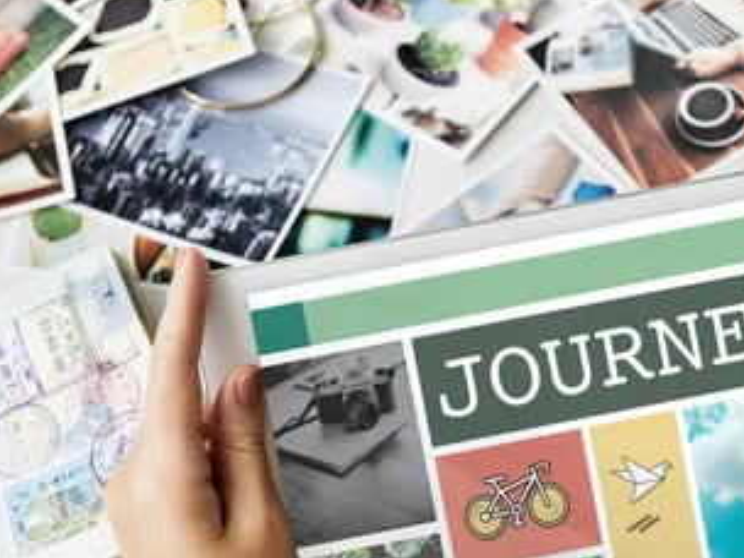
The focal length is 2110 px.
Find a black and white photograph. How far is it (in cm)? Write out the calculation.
Position in the image: (216, 155)
Opposite edges: (77, 192), (356, 111)
Span in pixels = √((356 - 77)² + (192 - 111)²) = 291 px
Actual span ≈ 11.2 cm
Distance from the camera = focal length × actual span / span in pixels = 2110 × 11.2 / 291 = 81.2 cm
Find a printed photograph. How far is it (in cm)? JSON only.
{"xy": [681, 67], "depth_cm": 81.5}
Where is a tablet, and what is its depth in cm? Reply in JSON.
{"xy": [569, 439], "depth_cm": 74.8}
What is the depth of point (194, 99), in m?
0.823
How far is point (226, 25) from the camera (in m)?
0.828
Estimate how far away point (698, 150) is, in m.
0.806
